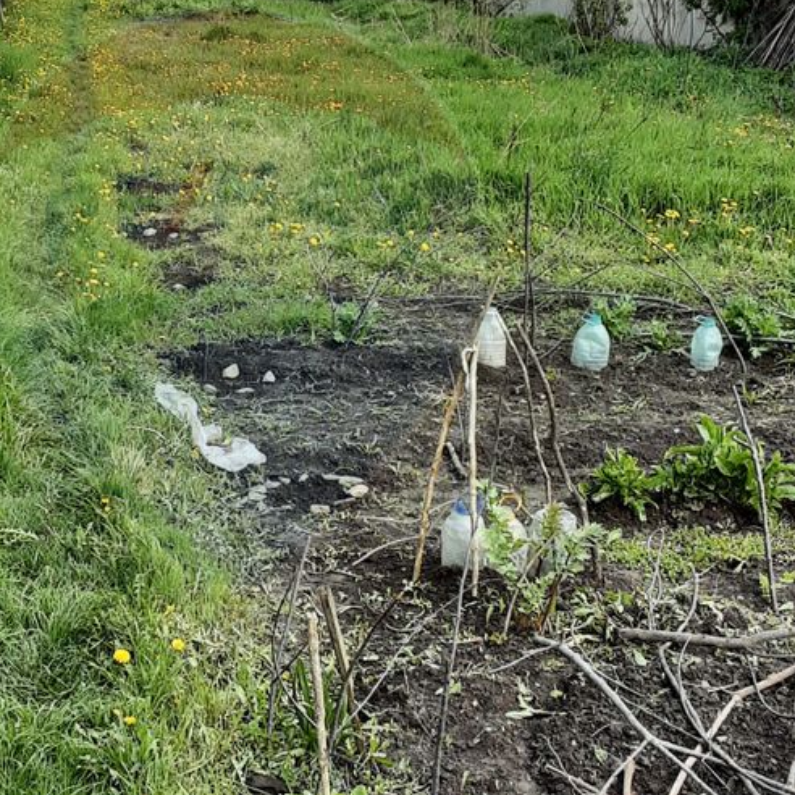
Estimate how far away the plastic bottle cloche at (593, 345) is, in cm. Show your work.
Edges: (597, 310), (587, 373)
True span ≈ 33.6 cm
Apparent span = √((597 − 587)² + (373 − 310)²) = 64 px
Focal length ≈ 1120 px
Depth = focal length × true span ÷ apparent span = 1120 × 33.6 ÷ 64 = 588.0 cm
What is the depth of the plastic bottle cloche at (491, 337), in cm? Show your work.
Edges: (491, 306), (491, 369)
True span ≈ 31.9 cm
Apparent span = 369 − 306 = 63 px
Depth = focal length × true span ÷ apparent span = 1120 × 31.9 ÷ 63 = 567.1 cm
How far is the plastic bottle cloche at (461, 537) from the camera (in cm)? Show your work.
Edges: (464, 500), (457, 573)
True span ≈ 27.0 cm
Apparent span = √((464 − 457)² + (573 − 500)²) = 73 px
Depth = focal length × true span ÷ apparent span = 1120 × 27.0 ÷ 73 = 414.2 cm
